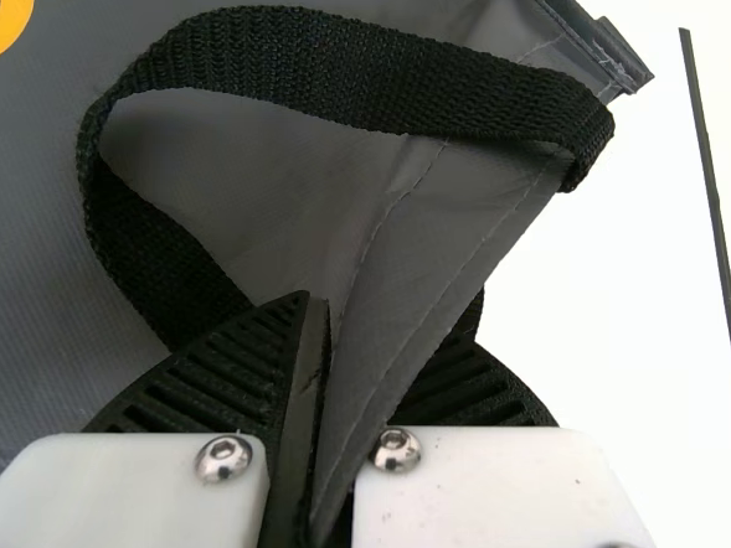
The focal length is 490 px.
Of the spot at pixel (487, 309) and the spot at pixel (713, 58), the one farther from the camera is the spot at pixel (713, 58).
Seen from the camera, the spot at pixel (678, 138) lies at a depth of 481 mm.
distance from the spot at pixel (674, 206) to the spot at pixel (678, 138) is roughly 74 mm
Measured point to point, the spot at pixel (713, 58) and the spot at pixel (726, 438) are 400 mm apart.
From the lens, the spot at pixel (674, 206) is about 468 mm away.
